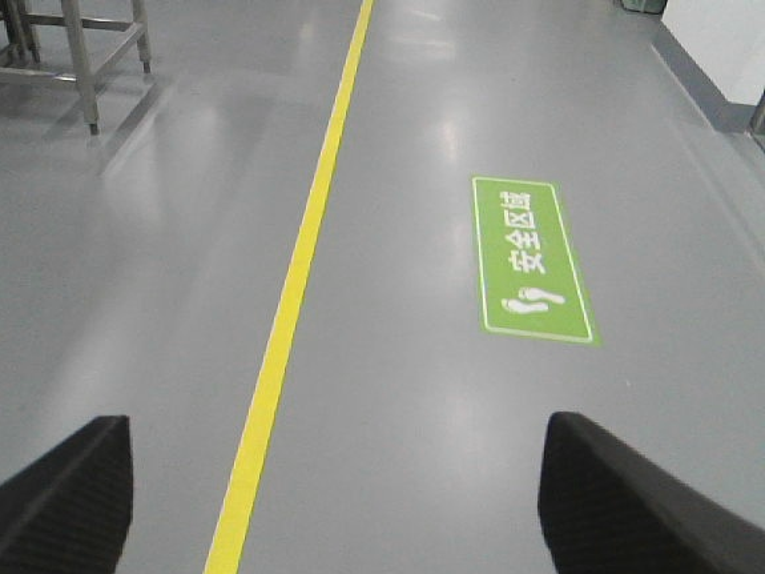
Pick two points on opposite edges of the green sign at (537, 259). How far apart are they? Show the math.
Real size ≈ 29.2 cm
Endpoints: (479, 264), (575, 257)
Size in the image = √((575 - 479)² + (264 - 257)²) = 96 px
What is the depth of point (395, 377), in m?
1.51
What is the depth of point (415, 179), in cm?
220.1
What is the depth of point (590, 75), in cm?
301.4
